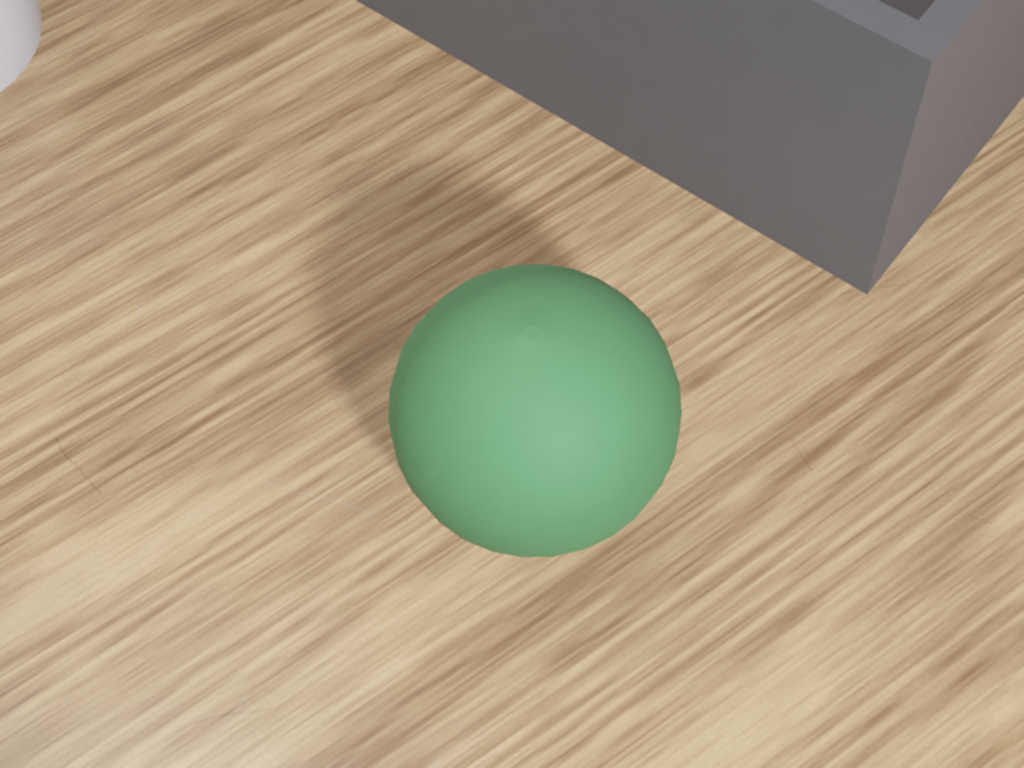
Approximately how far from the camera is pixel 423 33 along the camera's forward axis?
1.313 ft

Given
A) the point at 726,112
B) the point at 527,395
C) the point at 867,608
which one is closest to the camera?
the point at 527,395

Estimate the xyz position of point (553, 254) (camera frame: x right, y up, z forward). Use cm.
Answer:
(0.9, 2.9, 36.8)

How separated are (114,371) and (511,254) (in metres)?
0.092

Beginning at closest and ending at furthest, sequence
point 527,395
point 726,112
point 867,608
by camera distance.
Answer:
point 527,395 → point 867,608 → point 726,112

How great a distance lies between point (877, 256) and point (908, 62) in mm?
58

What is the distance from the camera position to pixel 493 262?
0.367 meters

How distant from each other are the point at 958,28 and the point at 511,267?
0.307 ft

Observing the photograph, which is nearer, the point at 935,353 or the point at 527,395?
the point at 527,395

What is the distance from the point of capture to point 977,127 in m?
0.361

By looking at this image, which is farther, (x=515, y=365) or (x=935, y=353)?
(x=935, y=353)

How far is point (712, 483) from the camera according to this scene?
337mm

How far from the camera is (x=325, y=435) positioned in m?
0.346

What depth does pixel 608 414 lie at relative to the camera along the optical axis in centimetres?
28.9

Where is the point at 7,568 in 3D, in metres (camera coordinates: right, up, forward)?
(-0.104, -0.038, 0.332)

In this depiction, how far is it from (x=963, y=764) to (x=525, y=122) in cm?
17.8

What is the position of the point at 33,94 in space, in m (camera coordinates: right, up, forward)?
(-0.117, 0.071, 0.397)

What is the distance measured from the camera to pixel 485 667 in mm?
318

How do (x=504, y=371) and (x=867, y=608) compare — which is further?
(x=867, y=608)

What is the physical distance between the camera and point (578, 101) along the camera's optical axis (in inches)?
14.87

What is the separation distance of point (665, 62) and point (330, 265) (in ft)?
0.288

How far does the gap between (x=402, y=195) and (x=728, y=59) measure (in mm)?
87

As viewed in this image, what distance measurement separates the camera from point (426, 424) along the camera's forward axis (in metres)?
0.294
